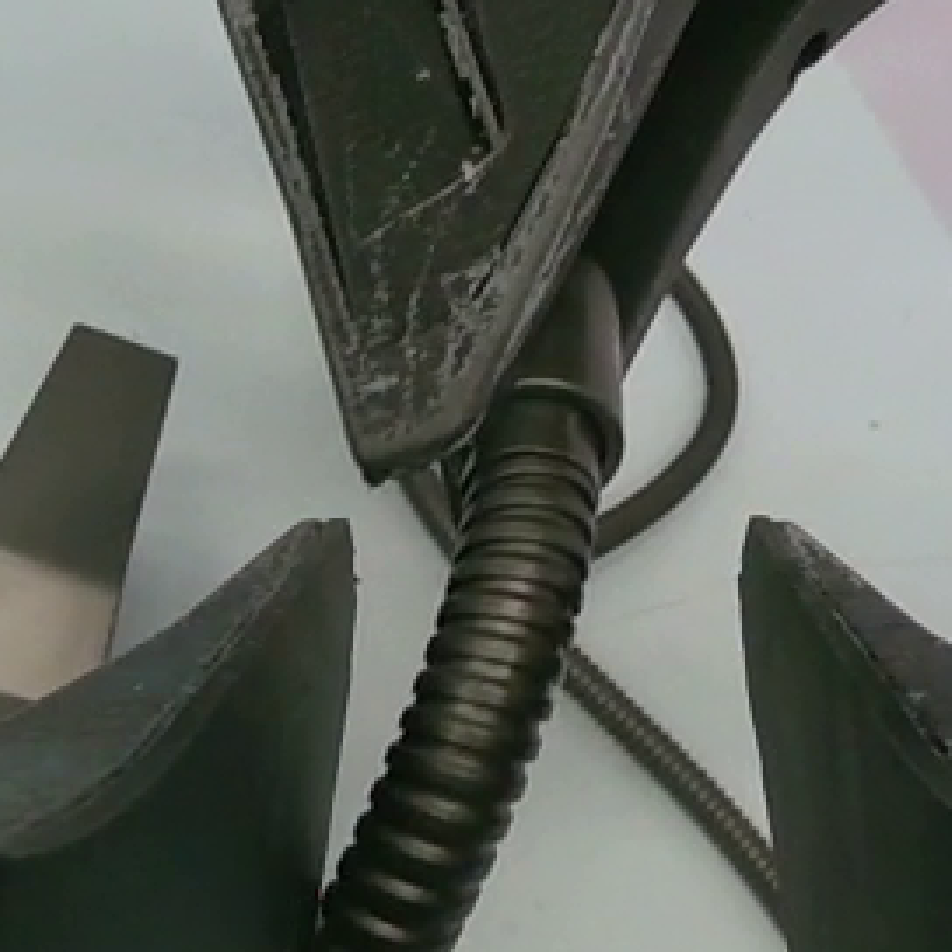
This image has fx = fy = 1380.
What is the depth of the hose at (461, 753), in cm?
12.5
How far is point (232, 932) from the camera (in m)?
0.096
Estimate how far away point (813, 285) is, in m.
0.691
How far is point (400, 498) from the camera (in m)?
0.480
